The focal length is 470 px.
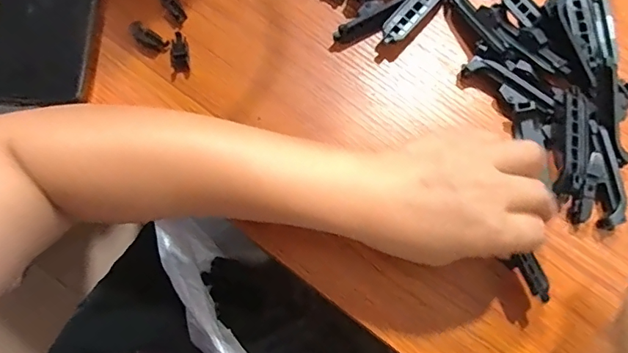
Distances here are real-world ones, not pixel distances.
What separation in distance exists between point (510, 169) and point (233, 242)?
0.325 m

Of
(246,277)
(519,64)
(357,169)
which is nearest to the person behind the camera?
(357,169)

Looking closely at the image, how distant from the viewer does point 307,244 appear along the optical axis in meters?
0.327

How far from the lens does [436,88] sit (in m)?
0.358

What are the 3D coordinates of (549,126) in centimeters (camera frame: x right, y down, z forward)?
(16.9, -3.5, 33.9)

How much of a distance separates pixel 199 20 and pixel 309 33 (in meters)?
0.087

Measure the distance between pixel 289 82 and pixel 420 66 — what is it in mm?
100

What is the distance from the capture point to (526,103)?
33.4 cm

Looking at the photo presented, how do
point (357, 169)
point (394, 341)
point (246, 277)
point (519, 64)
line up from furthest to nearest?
1. point (246, 277)
2. point (519, 64)
3. point (394, 341)
4. point (357, 169)

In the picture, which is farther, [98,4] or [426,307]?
[98,4]

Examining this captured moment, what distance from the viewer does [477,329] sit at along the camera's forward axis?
0.309 metres

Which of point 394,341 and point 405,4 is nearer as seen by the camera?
point 394,341

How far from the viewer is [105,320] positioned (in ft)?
1.655

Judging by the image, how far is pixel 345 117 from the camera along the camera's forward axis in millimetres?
350

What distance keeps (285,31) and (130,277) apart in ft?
1.087

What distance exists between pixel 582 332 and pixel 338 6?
290 mm

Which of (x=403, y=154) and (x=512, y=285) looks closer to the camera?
(x=403, y=154)

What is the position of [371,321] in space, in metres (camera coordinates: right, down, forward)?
(0.039, 0.098, 0.317)

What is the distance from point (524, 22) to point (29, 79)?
14.68 inches

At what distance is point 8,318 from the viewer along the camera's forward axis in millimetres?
888

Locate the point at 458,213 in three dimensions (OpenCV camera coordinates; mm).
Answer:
(75, 19, 242)

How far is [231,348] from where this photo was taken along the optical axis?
37.4cm

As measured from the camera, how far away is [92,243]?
0.952 m
